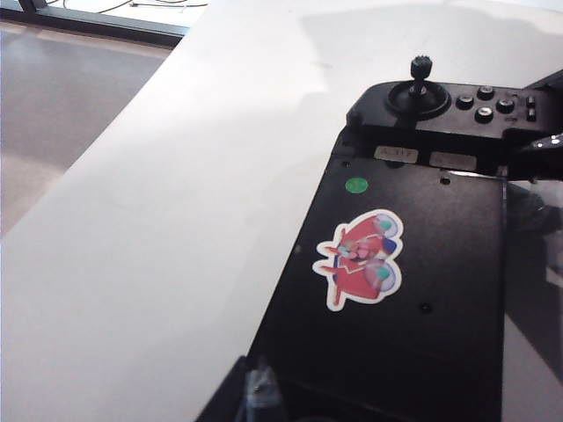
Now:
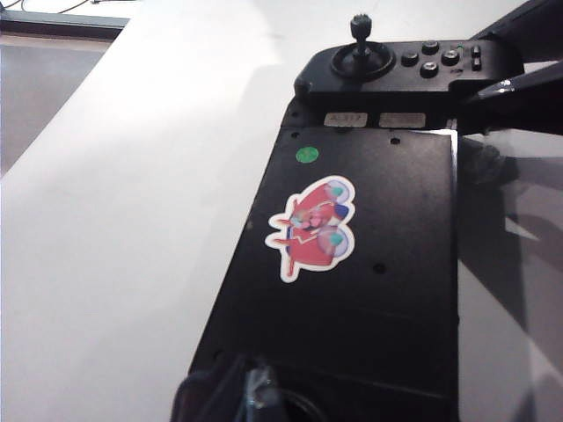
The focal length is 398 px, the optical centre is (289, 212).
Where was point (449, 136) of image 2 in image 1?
[499, 183]
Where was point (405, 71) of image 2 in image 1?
[459, 114]
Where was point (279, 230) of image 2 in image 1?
[326, 258]
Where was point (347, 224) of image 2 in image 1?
[395, 260]
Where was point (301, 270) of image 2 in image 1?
[347, 300]
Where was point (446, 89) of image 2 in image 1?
[500, 136]
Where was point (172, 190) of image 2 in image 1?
[219, 207]
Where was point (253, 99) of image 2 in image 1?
[300, 125]
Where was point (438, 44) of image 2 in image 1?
[493, 90]
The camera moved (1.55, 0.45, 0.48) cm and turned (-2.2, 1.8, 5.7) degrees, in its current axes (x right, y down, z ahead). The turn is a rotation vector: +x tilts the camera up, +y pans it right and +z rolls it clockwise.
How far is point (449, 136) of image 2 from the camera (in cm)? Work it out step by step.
In image 1: (499, 183)
Lens distortion: small
Corrected for the turn = (499, 183) rotated by (2.2, -1.8, -5.7) degrees = (480, 148)
Parallax in x = 480 - 449 = 31 px
Pixels from centre = 480 - 289 = 191 px
Depth = (focal length * move right - pixels from centre * move ahead) / parallax = (398 * 1.55 - 191 * 0.48) / 31 = (616.9 - 91.68) / 31 = 525.22 / 31 = 16.9 cm
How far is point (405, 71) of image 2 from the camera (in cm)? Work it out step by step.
In image 1: (459, 114)
Lens distortion: small
Corrected for the turn = (459, 114) rotated by (2.2, -1.8, -5.7) degrees = (435, 83)
Parallax in x = 435 - 405 = 30 px
Pixels from centre = 435 - 289 = 146 px
Depth = (focal length * move right - pixels from centre * move ahead) / parallax = (398 * 1.55 - 146 * 0.48) / 30 = (616.9 - 70.08) / 30 = 546.82 / 30 = 18.2 cm
